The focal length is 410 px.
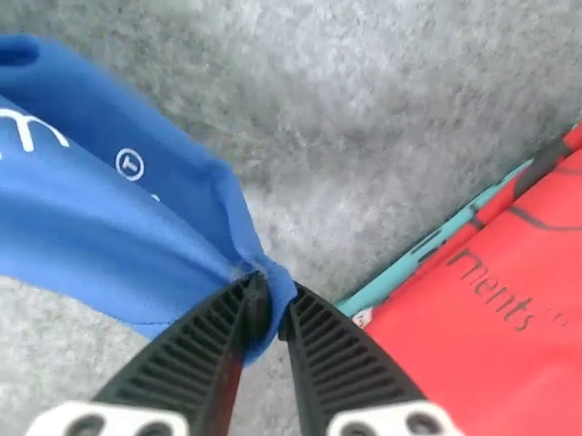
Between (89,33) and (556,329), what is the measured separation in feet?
0.826

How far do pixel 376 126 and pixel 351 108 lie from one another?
0.58 inches

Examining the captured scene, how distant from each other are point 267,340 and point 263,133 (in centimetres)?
10.1

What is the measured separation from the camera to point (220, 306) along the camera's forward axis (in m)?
0.113

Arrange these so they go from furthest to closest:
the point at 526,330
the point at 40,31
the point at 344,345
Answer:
the point at 526,330 → the point at 40,31 → the point at 344,345

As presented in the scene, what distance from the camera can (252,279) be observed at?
0.419 feet

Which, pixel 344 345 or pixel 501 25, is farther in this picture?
pixel 501 25

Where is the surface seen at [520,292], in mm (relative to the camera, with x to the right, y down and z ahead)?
(100, 34, 188)

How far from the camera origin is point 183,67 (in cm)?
18.1

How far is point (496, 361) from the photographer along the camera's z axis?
0.200 metres

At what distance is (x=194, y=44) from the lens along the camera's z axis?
178mm

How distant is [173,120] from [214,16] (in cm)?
4.8

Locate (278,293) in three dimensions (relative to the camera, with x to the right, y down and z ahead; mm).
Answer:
(-7, 23, 124)

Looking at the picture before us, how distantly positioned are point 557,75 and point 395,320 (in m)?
0.133

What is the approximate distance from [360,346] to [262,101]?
0.126 metres

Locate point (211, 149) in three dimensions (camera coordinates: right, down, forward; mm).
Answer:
(-42, -33, 193)

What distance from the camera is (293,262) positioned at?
21.6 cm

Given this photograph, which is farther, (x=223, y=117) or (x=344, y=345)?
(x=223, y=117)

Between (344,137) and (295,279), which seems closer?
(344,137)

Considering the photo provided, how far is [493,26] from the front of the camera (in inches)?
7.01

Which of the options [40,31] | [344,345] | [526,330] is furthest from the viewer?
[526,330]

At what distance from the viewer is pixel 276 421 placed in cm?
25.7

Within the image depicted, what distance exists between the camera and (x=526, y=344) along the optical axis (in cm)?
19.9
